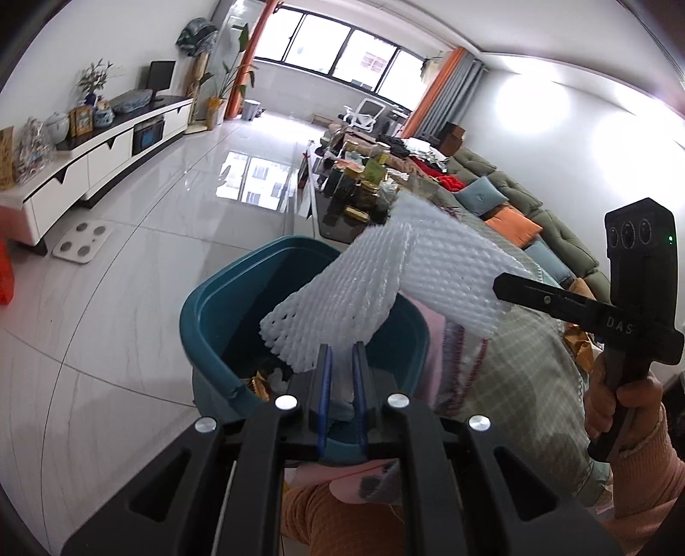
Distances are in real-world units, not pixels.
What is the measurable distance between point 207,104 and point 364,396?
10.820 ft

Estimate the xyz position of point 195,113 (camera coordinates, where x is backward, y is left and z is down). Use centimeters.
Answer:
(-211.5, 164.3, -190.0)

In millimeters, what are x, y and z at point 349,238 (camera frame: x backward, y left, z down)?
(-905, -18, -163)

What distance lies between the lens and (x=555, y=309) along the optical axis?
135 mm

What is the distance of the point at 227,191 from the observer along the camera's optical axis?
1.552 meters

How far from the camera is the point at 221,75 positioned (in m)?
1.978

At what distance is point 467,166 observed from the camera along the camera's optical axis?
2491 mm

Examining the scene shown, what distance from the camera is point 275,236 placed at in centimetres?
142.3

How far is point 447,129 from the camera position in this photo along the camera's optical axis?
2992 millimetres

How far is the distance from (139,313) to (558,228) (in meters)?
2.595

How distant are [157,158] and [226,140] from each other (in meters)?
0.880

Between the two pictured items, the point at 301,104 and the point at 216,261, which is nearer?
the point at 216,261

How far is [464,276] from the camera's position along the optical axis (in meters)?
0.170

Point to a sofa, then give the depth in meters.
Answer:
[538, 218], 1.683 meters

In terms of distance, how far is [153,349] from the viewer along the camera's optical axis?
702mm

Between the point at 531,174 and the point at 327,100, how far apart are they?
3461 mm

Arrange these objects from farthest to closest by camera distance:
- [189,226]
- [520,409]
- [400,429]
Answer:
[189,226], [520,409], [400,429]

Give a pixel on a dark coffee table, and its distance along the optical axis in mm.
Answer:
[338,224], 937 mm

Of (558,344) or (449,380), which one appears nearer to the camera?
(449,380)
